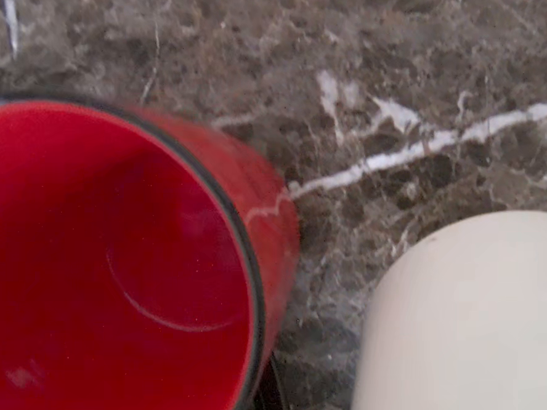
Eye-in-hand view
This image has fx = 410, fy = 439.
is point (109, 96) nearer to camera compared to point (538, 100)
no
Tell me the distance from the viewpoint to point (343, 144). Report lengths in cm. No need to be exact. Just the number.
17
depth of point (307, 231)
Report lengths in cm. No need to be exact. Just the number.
17
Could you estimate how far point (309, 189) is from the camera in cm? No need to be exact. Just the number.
17
